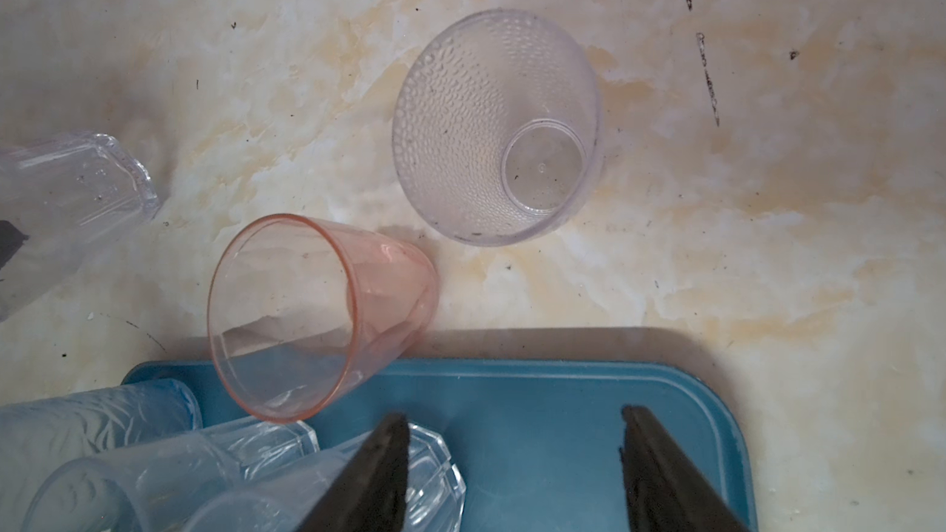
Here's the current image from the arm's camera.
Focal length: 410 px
(1) What's the fingertip-to-target distance if the target is the dark teal tray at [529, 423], in millimetres? Just the number.
Solution: 112
